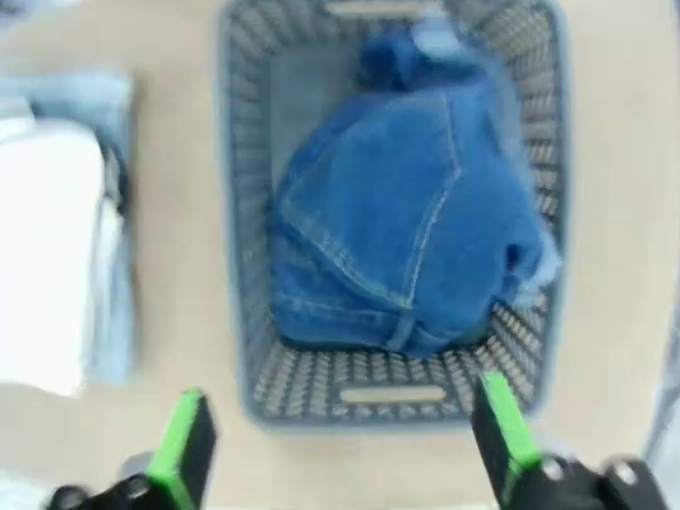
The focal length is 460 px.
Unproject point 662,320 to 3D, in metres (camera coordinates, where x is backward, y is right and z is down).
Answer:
(-0.427, 0.360, 0.070)

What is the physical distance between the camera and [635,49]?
0.364 m

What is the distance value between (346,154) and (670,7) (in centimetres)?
39.3

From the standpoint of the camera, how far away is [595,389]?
0.448 metres

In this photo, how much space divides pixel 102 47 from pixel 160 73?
2.82 inches

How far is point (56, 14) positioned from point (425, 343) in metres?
0.481

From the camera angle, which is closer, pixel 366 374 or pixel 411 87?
pixel 411 87

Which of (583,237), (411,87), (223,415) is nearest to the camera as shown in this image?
(411,87)

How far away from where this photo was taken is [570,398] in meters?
0.450

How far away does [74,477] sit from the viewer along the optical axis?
0.486 m

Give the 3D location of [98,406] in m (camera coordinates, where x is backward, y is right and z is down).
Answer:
(-0.459, -0.276, 0.167)

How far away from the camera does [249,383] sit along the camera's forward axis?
1.038ft

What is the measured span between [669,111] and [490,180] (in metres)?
0.317

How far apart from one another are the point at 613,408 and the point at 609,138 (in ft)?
1.004

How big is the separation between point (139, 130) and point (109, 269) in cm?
12.9

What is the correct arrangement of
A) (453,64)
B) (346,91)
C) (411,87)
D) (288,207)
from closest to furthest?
(453,64) → (411,87) → (288,207) → (346,91)

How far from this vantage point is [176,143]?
0.396m

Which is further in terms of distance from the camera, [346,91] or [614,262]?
[614,262]

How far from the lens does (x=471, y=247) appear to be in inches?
9.31

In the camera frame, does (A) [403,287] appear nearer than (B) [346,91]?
Yes

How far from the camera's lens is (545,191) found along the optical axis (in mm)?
305

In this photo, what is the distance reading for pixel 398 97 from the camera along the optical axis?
1.045ft

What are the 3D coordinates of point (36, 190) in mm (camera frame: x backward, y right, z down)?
(-359, -278, -61)
